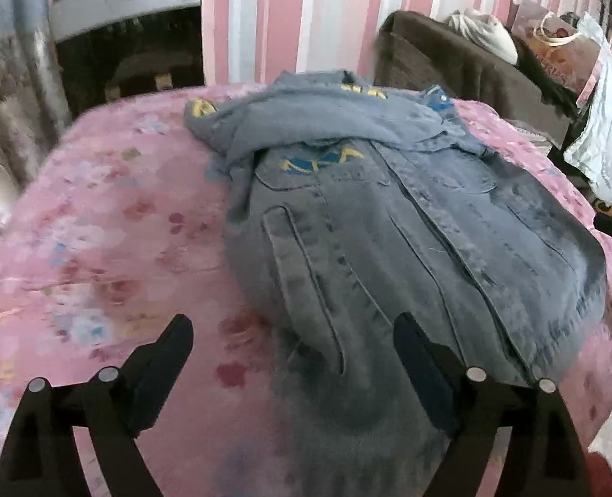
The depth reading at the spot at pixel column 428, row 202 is 25.9 cm.
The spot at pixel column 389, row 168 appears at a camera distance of 28.6 cm.
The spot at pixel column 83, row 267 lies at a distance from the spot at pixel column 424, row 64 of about 97.3 cm.
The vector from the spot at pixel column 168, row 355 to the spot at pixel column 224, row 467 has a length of 9.6 cm.
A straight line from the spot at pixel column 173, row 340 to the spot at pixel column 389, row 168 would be 26.7 cm long.
